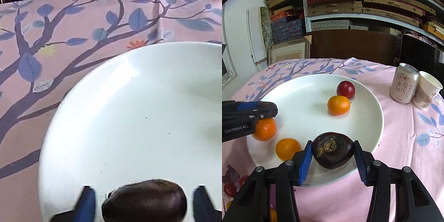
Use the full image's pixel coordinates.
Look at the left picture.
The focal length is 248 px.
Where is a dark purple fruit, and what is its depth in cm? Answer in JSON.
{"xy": [144, 204], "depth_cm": 10.2}
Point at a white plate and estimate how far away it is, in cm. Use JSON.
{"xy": [147, 115], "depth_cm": 20.4}
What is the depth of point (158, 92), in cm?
21.7
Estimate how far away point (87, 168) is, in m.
0.165
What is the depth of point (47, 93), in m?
0.222
